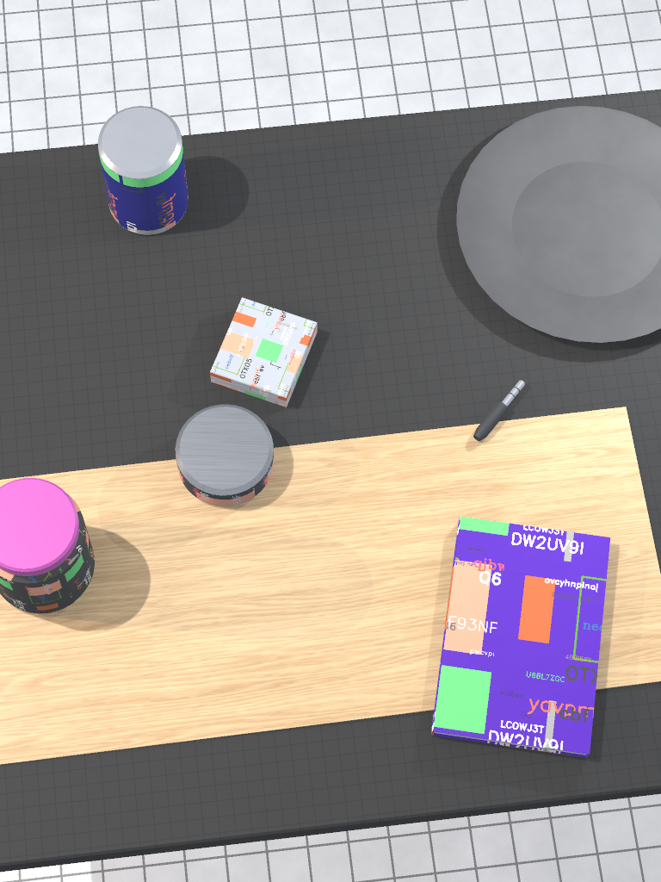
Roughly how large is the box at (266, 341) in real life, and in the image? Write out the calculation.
Physical span: about 8.3 cm
Opposite edges: (248, 393), (278, 309)
Span in pixels = sqrt((278 - 248)^2 + (393 - 309)^2) = 89 px
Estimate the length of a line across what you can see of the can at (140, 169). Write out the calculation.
Physical span: about 7.2 cm
Opposite edges: (103, 174), (184, 165)
Span in pixels = sqrt((184 - 103)^2 + (174 - 165)^2) = 81 px
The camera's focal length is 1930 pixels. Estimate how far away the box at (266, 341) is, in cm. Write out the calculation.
Depth = focal length * physical span / span in pixels = 1930 * 8.3 / 89 = 180.0 cm
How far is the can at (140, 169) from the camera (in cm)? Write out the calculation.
Depth = focal length * physical span / span in pixels = 1930 * 7.2 / 81 = 171.6 cm
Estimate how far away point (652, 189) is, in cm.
181.0
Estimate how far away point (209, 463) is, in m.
1.66
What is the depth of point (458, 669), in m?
1.62
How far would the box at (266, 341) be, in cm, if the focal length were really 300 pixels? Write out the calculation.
Depth = focal length * physical span / span in pixels = 300 * 8.3 / 89 = 28.0 cm
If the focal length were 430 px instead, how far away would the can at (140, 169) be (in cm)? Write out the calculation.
Depth = focal length * physical span / span in pixels = 430 * 7.2 / 81 = 38.2 cm
